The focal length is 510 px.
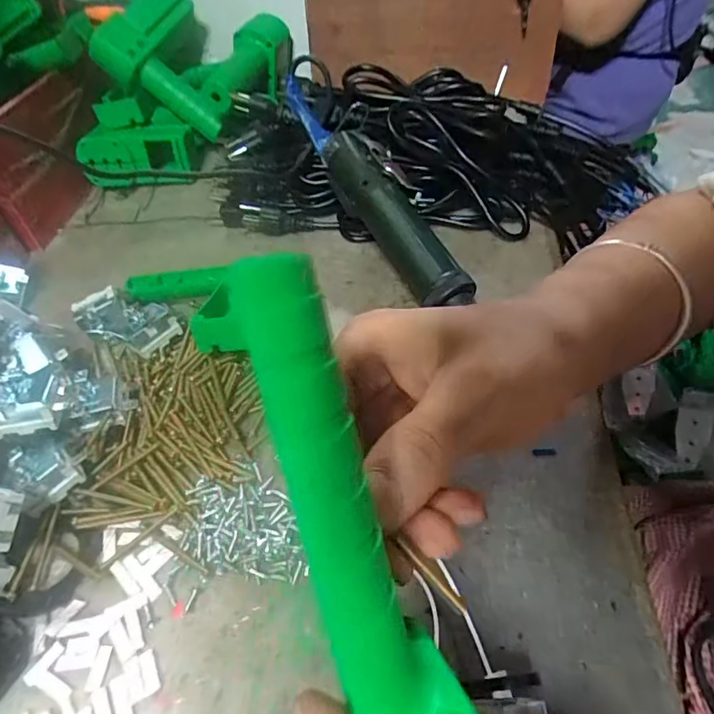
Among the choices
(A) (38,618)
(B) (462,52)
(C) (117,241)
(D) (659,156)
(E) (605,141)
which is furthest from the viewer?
(D) (659,156)

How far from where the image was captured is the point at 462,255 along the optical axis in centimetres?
45.2

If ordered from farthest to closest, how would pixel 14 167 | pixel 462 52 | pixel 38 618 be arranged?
pixel 462 52, pixel 14 167, pixel 38 618

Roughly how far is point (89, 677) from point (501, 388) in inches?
10.14

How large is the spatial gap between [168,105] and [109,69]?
0.064 meters

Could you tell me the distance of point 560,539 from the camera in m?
0.291

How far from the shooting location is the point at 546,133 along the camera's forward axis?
1.616 feet

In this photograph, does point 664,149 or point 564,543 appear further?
point 664,149

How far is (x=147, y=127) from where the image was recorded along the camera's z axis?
556 millimetres

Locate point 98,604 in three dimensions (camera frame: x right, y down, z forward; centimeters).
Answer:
(-14.2, 13.6, 27.9)

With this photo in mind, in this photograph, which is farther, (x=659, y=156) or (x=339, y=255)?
(x=659, y=156)

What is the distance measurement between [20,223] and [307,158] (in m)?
0.280

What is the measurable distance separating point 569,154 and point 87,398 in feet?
1.553

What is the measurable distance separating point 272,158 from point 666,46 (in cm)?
89.5

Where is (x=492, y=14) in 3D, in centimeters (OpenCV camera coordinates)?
(16.6, -42.2, 62.8)

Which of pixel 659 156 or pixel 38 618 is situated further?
pixel 659 156

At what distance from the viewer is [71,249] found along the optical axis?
0.508 meters

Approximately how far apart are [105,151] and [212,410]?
35.8cm

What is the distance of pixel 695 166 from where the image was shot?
6.821 ft

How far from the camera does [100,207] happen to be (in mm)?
556

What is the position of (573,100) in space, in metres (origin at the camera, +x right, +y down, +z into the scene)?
(0.409, -0.482, 0.960)

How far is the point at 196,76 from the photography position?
0.596 metres

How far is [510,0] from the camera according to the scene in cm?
63.4
